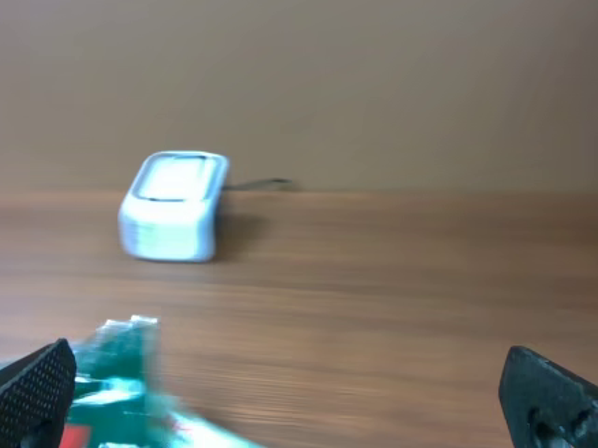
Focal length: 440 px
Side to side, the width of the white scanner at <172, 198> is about 10.5 cm.
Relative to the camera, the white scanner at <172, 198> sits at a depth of 49.2 cm.
